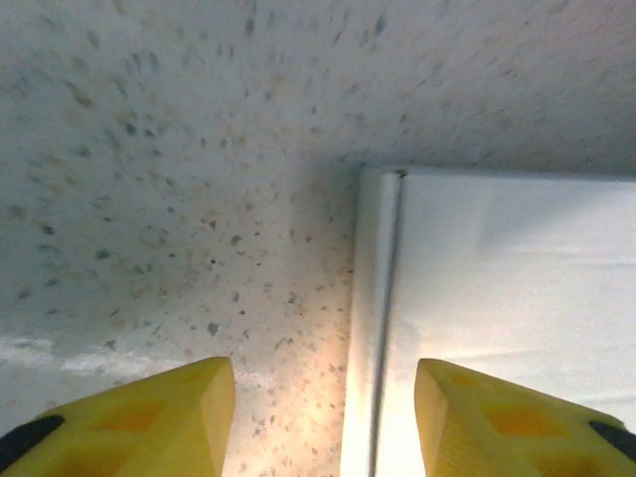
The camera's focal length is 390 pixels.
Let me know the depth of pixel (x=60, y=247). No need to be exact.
Approximately 9 centimetres.
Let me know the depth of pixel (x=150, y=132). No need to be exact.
Approximately 10 centimetres.
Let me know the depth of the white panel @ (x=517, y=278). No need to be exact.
Approximately 12 centimetres.
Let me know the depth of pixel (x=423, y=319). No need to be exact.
Approximately 12 centimetres.
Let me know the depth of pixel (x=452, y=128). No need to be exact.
Approximately 14 centimetres.
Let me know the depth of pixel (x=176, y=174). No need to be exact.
Approximately 10 centimetres.
